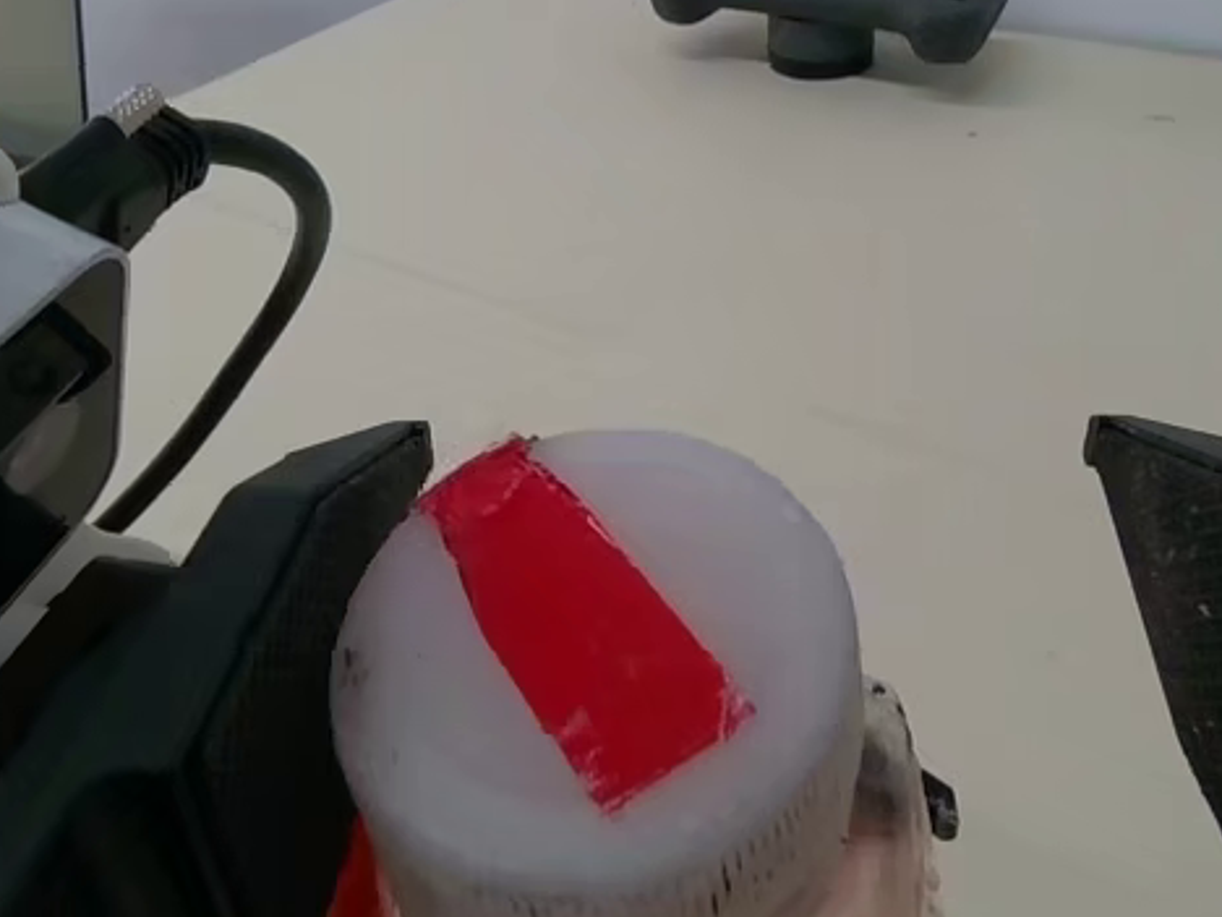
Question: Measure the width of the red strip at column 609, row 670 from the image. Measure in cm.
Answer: 1.2 cm.

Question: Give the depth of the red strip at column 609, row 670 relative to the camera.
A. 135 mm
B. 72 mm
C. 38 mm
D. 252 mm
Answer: B. 72 mm

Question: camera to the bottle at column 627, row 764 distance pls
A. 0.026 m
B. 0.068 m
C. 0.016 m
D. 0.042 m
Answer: B. 0.068 m

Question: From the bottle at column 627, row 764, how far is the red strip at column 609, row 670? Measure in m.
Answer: 0.007 m.

